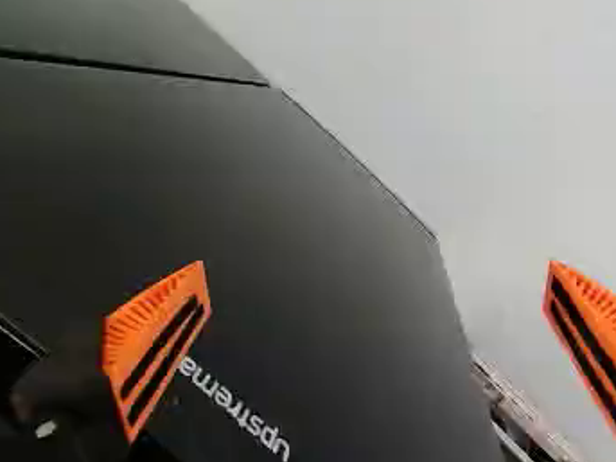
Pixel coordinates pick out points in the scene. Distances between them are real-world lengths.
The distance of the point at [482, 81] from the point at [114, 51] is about 68 centimetres.
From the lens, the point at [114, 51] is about 42 centimetres away.
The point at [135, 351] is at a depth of 15 centimetres.
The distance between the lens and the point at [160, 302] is 16 centimetres.
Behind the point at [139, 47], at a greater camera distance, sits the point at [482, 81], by 33 centimetres.
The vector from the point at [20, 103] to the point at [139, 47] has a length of 25 centimetres.
